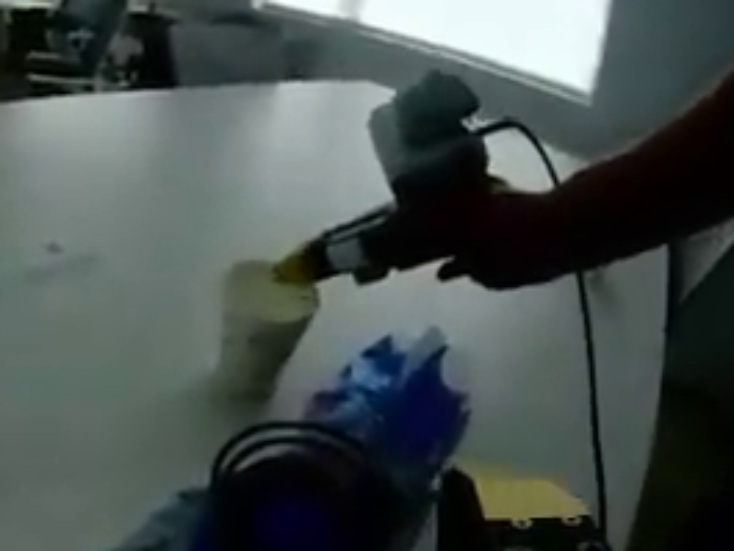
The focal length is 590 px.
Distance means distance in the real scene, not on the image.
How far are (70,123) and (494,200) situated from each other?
0.764 meters

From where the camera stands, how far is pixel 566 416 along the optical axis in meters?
0.511

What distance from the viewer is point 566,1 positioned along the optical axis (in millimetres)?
2098

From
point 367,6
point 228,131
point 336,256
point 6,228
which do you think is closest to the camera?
point 336,256

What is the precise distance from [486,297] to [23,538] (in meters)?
0.516

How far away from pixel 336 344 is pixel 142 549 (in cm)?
25.6

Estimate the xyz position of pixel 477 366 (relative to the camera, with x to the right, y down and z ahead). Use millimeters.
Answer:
(107, 84, 539)

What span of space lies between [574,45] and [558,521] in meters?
2.399

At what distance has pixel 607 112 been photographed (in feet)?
6.978

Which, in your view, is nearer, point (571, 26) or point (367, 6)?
point (571, 26)

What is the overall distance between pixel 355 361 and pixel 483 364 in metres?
0.133

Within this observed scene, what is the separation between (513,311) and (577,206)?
1.036 ft

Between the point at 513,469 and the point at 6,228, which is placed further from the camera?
the point at 6,228

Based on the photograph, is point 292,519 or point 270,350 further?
point 270,350

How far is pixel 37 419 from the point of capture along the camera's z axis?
0.347 metres

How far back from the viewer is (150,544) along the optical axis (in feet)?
0.968

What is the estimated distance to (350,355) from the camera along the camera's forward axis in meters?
0.502

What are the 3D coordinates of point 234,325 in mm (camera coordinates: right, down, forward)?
(-95, 36, 414)

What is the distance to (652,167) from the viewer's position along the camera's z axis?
0.318 m

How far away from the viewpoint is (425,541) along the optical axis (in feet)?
1.168

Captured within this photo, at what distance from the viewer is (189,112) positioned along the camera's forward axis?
3.271 feet

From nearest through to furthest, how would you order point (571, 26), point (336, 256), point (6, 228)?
1. point (336, 256)
2. point (6, 228)
3. point (571, 26)

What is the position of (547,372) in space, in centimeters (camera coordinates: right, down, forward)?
(18.4, 9.6, 56.2)
